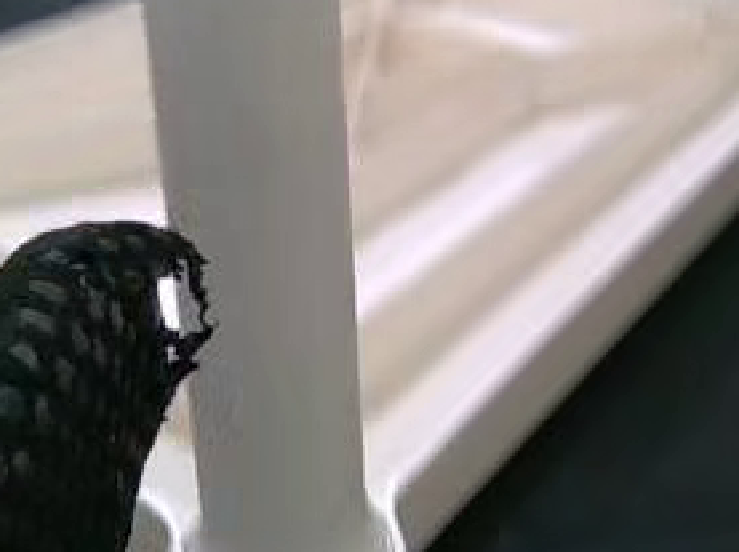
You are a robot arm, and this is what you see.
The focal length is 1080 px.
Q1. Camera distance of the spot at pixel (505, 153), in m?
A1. 0.454 meters.

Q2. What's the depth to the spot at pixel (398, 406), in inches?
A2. 12.4 inches.

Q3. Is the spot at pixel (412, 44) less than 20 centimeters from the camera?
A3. No.

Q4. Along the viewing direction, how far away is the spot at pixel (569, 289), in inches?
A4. 12.6 inches.

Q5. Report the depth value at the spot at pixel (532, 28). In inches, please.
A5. 22.7 inches.

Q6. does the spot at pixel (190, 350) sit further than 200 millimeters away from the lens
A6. No.

